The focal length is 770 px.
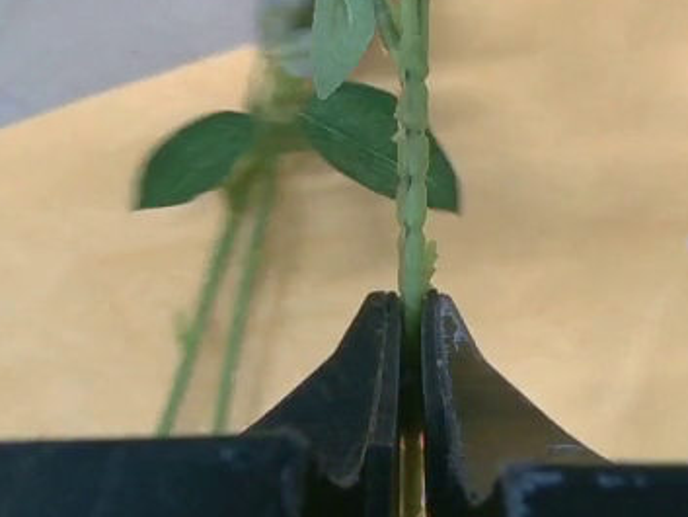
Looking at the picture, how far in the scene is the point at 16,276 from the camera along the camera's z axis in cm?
30.1

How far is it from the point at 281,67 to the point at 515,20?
0.10 m

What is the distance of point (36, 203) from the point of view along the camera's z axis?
0.31 m

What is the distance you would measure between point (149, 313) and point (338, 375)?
0.643 ft

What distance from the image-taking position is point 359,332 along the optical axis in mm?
121

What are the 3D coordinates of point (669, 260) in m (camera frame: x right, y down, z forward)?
(0.110, 0.001, 0.250)

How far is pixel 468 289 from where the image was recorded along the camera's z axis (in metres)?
0.26

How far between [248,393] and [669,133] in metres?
0.17

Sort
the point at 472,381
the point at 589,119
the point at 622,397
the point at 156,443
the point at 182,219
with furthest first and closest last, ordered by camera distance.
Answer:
1. the point at 182,219
2. the point at 589,119
3. the point at 622,397
4. the point at 472,381
5. the point at 156,443

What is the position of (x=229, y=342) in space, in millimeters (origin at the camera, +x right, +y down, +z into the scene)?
(-39, 29, 275)

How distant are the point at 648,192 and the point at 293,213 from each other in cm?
12.6

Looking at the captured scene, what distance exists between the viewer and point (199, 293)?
0.28 meters

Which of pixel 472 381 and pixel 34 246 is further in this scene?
pixel 34 246

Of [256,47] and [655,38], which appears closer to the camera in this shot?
[655,38]

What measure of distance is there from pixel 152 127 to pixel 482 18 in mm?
133

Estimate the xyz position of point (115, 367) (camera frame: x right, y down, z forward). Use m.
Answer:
(-0.080, 0.038, 0.283)

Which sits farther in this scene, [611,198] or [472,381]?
[611,198]

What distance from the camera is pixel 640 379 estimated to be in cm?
24.4

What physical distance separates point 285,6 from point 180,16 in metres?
0.04

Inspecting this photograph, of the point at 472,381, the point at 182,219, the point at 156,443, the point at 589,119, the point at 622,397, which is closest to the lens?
the point at 156,443

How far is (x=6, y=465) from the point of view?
0.117 feet

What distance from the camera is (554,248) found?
259 mm

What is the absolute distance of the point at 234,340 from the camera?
27.5 cm
